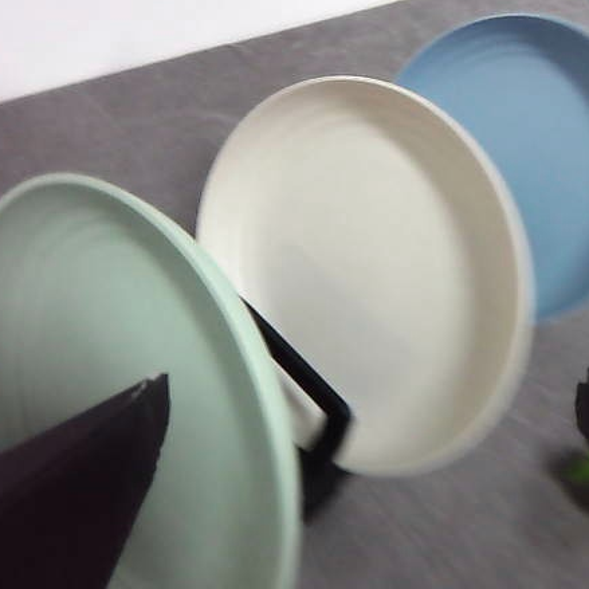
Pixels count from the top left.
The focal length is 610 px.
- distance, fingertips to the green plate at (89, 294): 0.178m
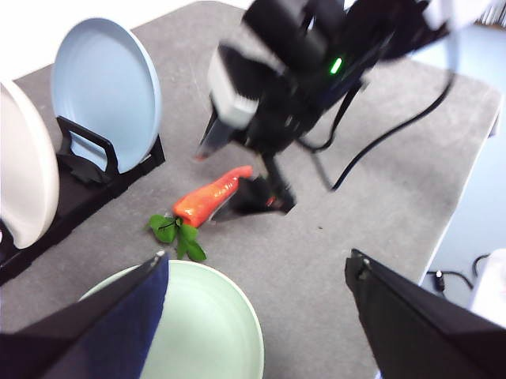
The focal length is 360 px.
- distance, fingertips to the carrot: 0.316m
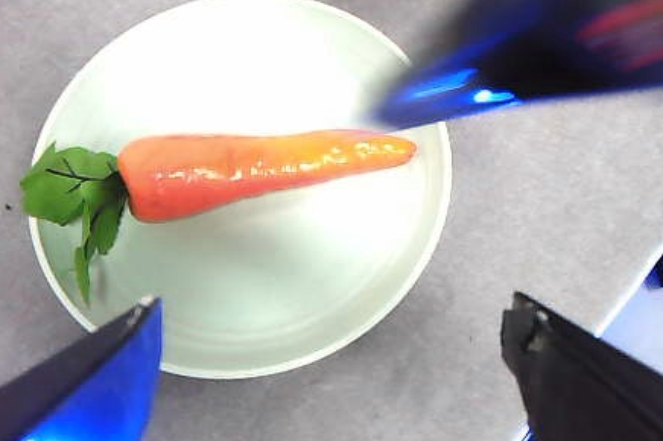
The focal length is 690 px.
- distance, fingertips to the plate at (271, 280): 0.199m
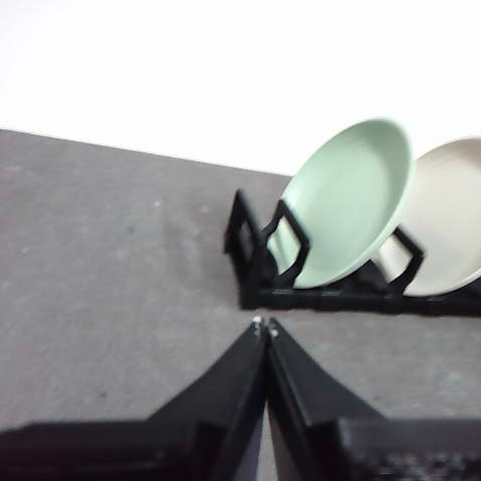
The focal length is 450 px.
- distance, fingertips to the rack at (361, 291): 0.387m
